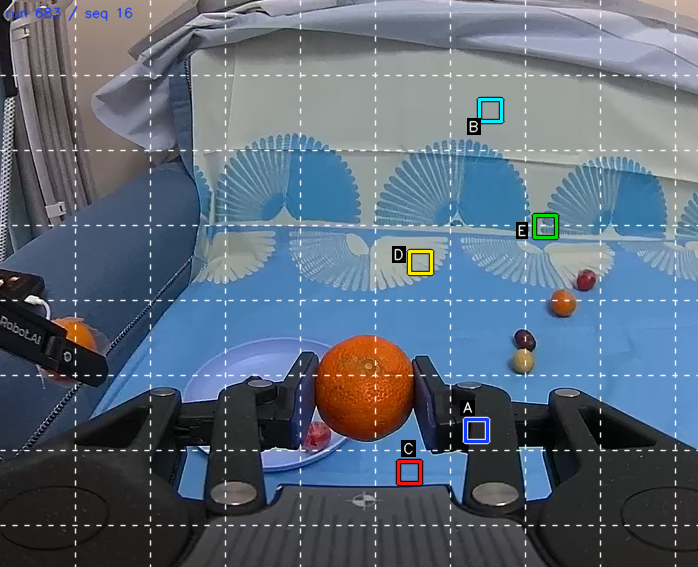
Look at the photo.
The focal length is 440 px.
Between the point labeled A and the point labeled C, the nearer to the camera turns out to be the point labeled A.
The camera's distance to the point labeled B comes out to 70 centimeters.
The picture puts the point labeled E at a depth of 74 centimeters.
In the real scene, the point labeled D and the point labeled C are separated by 40 centimeters, point to point.
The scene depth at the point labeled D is 71 centimeters.
